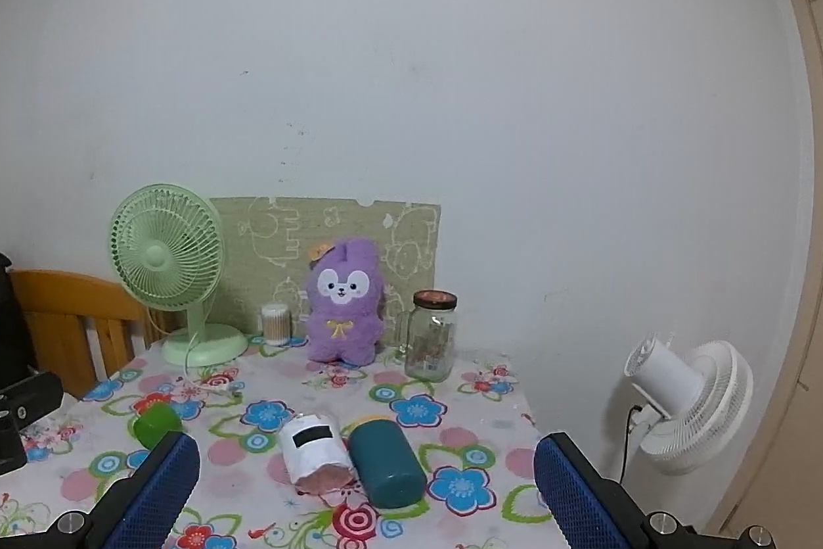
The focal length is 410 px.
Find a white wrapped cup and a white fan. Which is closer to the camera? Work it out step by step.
White wrapped cup: pixel (318, 450), depth ≈ 40.1 cm
White fan: pixel (689, 397), depth ≈ 57.2 cm
Depths: 40.1 < 57.2
Closer to the camera: white wrapped cup
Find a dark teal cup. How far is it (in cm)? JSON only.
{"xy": [387, 463], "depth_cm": 40.0}
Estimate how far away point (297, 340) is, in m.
0.826
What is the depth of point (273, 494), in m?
0.411
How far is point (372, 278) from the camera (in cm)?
72.3
